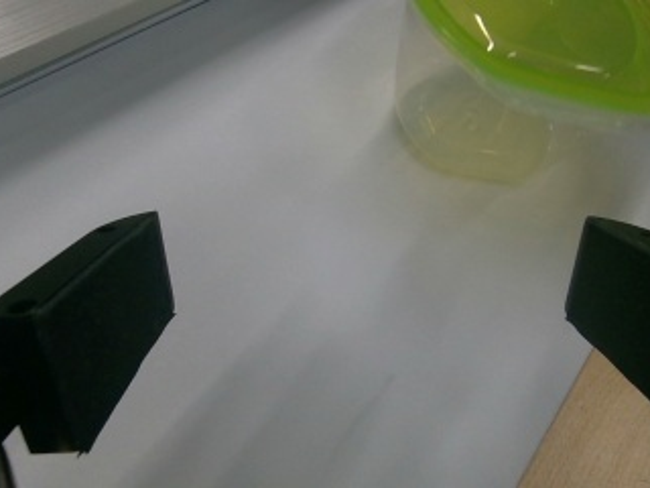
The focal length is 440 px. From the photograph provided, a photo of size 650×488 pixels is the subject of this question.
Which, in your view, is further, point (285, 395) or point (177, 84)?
point (177, 84)

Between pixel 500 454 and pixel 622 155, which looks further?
pixel 622 155

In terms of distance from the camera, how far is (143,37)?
8.57 inches

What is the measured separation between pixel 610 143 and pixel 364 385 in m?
0.169

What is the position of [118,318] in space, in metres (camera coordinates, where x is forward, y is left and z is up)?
(0.083, 0.038, -0.014)

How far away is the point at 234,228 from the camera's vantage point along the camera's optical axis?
0.162 meters

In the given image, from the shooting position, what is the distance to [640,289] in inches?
2.66

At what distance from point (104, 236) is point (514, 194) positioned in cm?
15.6

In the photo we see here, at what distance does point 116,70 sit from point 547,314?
0.209 metres

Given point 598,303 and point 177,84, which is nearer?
point 598,303

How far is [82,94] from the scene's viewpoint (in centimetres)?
19.3

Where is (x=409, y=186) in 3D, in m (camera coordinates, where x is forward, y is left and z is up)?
(0.180, -0.035, 0.024)

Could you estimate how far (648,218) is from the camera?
0.591 feet

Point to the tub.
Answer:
[537,70]

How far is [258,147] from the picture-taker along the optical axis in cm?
18.5

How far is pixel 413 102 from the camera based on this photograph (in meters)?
0.208

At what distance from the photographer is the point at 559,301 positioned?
0.155 metres

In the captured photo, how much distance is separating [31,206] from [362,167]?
0.124 meters
